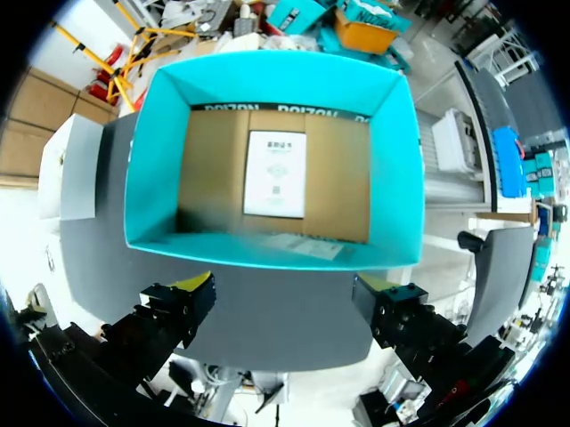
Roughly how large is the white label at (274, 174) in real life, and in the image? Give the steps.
Actual size ≈ 16.5 cm
Edges: (273, 217), (277, 131)
Apparent size = √((277 − 273)² + (217 − 131)²) = 86 px
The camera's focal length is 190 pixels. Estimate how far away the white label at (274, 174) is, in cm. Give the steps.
Depth = focal length × actual size / apparent size = 190 × 16.5 / 86 = 36.5 cm
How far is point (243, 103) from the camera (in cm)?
32.0
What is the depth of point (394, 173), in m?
0.27
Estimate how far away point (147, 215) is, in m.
0.24
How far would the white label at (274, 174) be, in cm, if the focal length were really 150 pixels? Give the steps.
Depth = focal length × actual size / apparent size = 150 × 16.5 / 86 = 28.8 cm
